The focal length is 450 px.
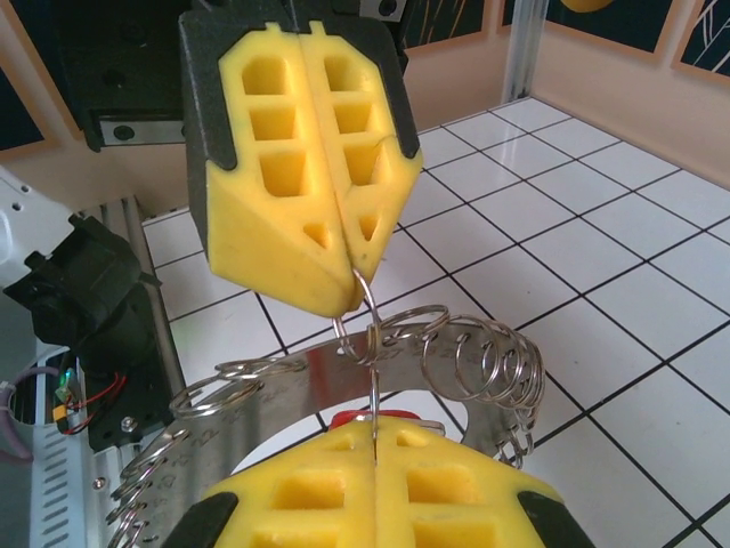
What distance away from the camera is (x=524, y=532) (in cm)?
5.4

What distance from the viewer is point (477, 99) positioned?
868 millimetres

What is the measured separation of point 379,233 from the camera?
0.102 m

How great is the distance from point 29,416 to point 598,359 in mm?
535

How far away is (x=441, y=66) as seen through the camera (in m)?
0.789

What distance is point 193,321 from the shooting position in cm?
48.8

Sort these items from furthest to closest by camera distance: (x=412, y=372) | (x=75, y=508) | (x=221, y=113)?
(x=75, y=508), (x=412, y=372), (x=221, y=113)

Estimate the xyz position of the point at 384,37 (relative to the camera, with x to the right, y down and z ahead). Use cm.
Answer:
(0.5, -6.3, 11.8)

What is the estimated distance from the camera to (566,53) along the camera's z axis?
776mm

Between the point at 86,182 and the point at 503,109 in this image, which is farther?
the point at 503,109

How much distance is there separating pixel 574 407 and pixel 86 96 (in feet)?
1.322

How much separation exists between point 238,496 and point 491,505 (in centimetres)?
3.5

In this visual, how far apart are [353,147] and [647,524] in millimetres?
361

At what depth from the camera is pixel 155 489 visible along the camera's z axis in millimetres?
123

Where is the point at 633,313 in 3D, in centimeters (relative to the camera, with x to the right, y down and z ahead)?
(27.3, 3.5, 45.4)

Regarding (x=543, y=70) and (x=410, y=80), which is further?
(x=543, y=70)

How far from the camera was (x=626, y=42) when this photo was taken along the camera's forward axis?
67.6 cm
